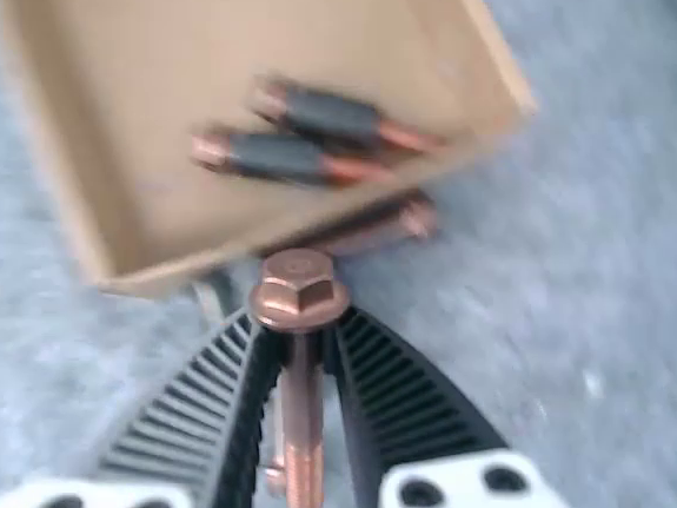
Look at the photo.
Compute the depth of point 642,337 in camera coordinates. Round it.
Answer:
approximately 0.18 meters
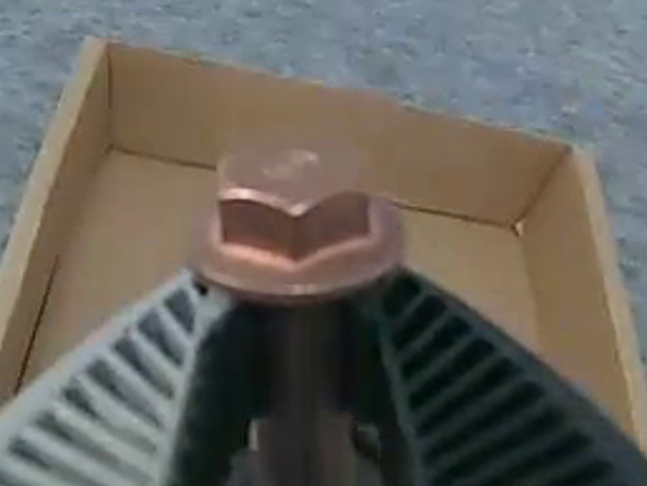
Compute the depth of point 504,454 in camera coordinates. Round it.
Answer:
approximately 0.10 meters
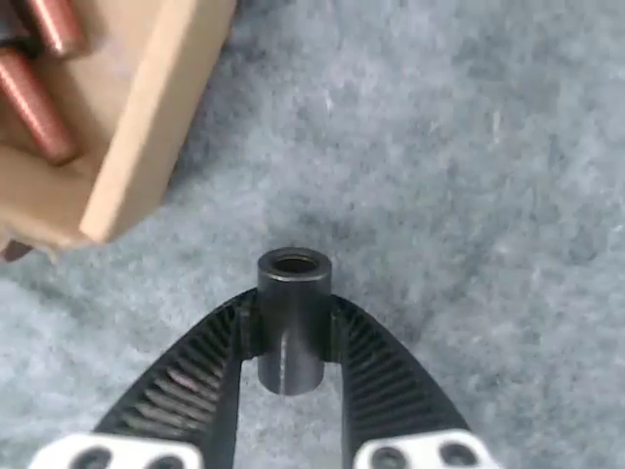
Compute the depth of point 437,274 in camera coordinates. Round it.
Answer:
approximately 0.13 meters
